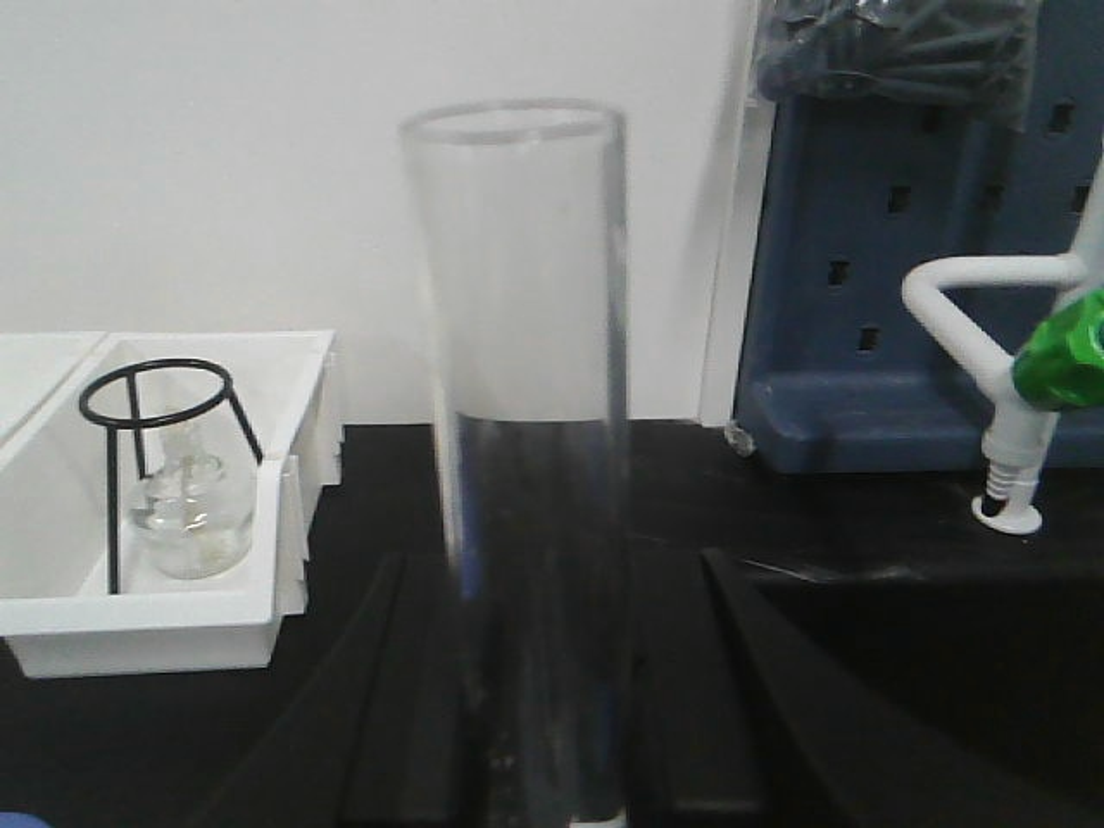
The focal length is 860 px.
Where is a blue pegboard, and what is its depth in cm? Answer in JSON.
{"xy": [884, 188], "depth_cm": 60.8}
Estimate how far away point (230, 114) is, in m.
0.59
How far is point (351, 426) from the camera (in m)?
0.70
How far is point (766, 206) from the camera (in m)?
0.62
